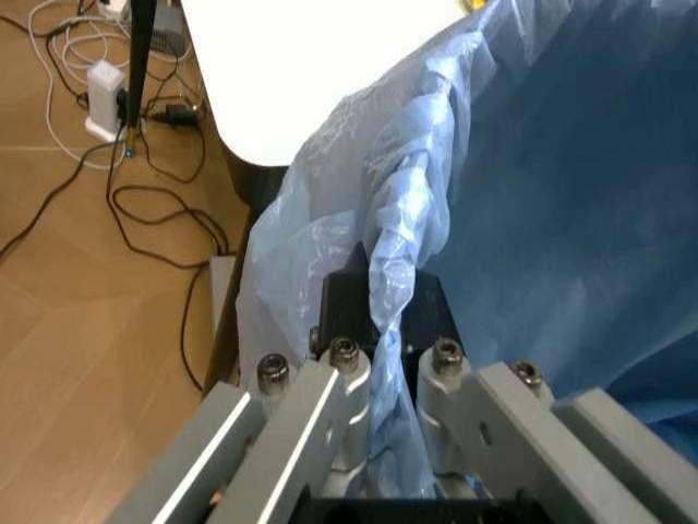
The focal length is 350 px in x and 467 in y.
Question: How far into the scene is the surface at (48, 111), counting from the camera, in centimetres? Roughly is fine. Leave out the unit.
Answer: 106

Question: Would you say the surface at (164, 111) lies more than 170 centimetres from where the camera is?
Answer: No.

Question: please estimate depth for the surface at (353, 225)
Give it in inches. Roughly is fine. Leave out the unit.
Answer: 5

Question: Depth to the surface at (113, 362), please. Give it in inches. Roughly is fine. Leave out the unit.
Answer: 33

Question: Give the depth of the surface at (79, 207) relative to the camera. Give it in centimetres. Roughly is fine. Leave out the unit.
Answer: 97

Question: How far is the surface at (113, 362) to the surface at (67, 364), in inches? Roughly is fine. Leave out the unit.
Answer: 4

